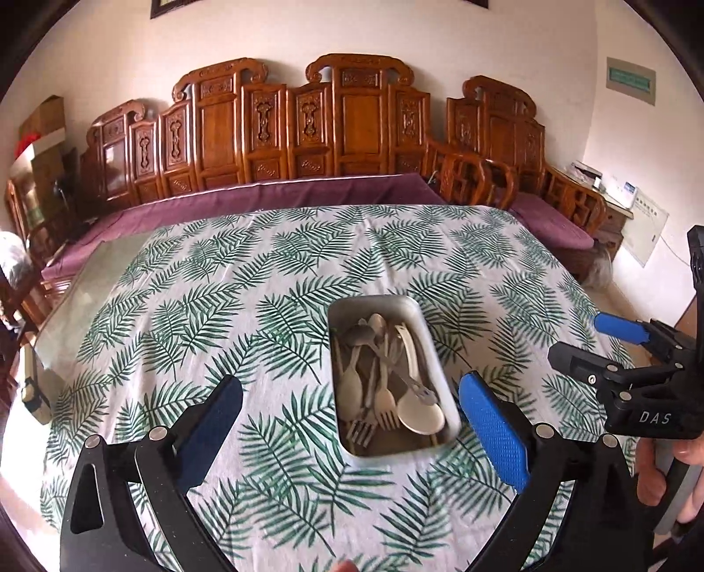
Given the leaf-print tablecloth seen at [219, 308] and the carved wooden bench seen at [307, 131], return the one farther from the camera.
carved wooden bench

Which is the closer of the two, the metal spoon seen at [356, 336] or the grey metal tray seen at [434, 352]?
grey metal tray

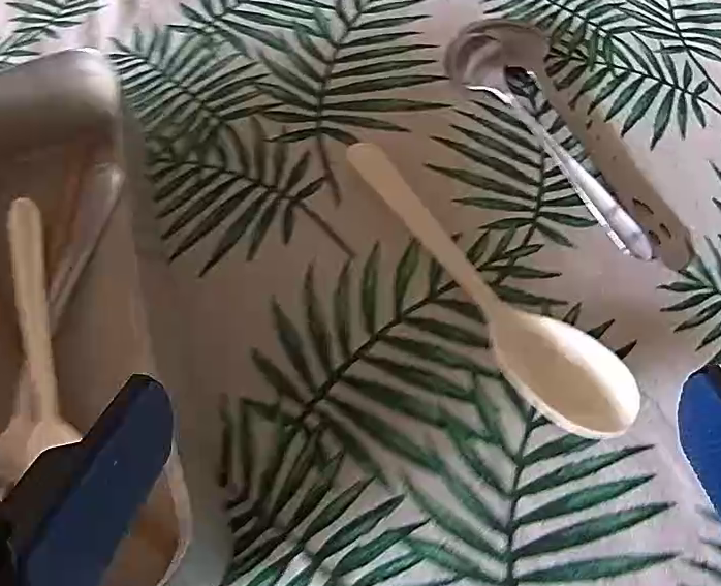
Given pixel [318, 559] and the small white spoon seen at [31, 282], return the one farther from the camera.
small white spoon seen at [31, 282]

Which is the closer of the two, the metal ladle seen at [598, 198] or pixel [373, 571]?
pixel [373, 571]

